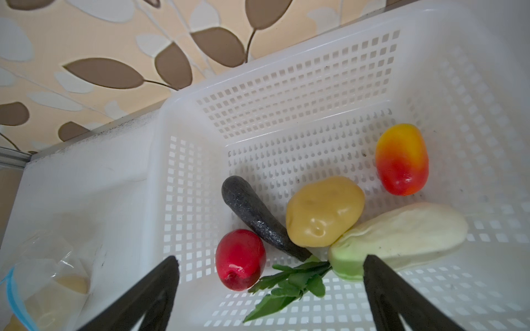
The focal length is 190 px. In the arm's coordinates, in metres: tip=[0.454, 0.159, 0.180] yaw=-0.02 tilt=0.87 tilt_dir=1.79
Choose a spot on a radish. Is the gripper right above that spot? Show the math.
Radish: at (402, 232)
Spot straight below the gripper: (302, 250)
Gap right in the picture ≈ 0.098 m
Gap up in the picture ≈ 0.017 m
Picture right, in the arm's axes = (cos(yaw), sin(yaw)) = (cos(-0.02), sin(-0.02)) = (1.000, -0.020)
Picture up, in the arm's axes = (-sin(yaw), cos(yaw)) = (0.020, 1.000)
Move = gap right · picture right + gap up · picture up = 0.098 · (1.000, -0.020) + 0.017 · (0.020, 1.000) = (0.098, 0.015) m
Target = tip + move = (0.454, 0.159) + (0.098, 0.015) = (0.552, 0.174) m
Distance to move = √(0.098² + 0.015²) = 0.099 m
Lined up (within 0.02 m)? 0.099 ≥ 0.02, so no
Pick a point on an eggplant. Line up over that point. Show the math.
Eggplant: at (255, 214)
Spot straight below the gripper: (302, 250)
Gap right in the picture ≈ -0.054 m
Gap up in the picture ≈ 0.039 m
Picture right, in the arm's axes = (cos(yaw), sin(yaw)) = (cos(-0.02), sin(-0.02)) = (1.000, -0.020)
Picture up, in the arm's axes = (-sin(yaw), cos(yaw)) = (0.020, 1.000)
Move = gap right · picture right + gap up · picture up = -0.054 · (1.000, -0.020) + 0.039 · (0.020, 1.000) = (-0.053, 0.040) m
Target = tip + move = (0.454, 0.159) + (-0.053, 0.040) = (0.401, 0.199) m
Distance to move = √((-0.053)² + 0.040²) = 0.066 m
Lined up before moving (within 0.02 m)? 0.066 ≥ 0.02, so no
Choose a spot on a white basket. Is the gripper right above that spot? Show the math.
White basket: at (301, 85)
Spot straight below the gripper: (302, 250)
Gap right in the picture ≈ 0.016 m
Gap up in the picture ≈ 0.184 m
Picture right, in the arm's axes = (cos(yaw), sin(yaw)) = (cos(-0.02), sin(-0.02)) = (1.000, -0.020)
Picture up, in the arm's axes = (-sin(yaw), cos(yaw)) = (0.020, 1.000)
Move = gap right · picture right + gap up · picture up = 0.016 · (1.000, -0.020) + 0.184 · (0.020, 1.000) = (0.020, 0.184) m
Target = tip + move = (0.454, 0.159) + (0.020, 0.184) = (0.474, 0.343) m
Distance to move = √(0.020² + 0.184²) = 0.185 m
Lined up (within 0.02 m)? 0.185 ≥ 0.02, so no
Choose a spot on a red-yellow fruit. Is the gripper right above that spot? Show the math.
Red-yellow fruit: at (402, 160)
Spot straight below the gripper: (302, 250)
Gap right in the picture ≈ 0.113 m
Gap up in the picture ≈ 0.084 m
Picture right, in the arm's axes = (cos(yaw), sin(yaw)) = (cos(-0.02), sin(-0.02)) = (1.000, -0.020)
Picture up, in the arm's axes = (-sin(yaw), cos(yaw)) = (0.020, 1.000)
Move = gap right · picture right + gap up · picture up = 0.113 · (1.000, -0.020) + 0.084 · (0.020, 1.000) = (0.115, 0.082) m
Target = tip + move = (0.454, 0.159) + (0.115, 0.082) = (0.569, 0.241) m
Distance to move = √(0.115² + 0.082²) = 0.141 m
Lined up (within 0.02 m)? 0.141 ≥ 0.02, so no
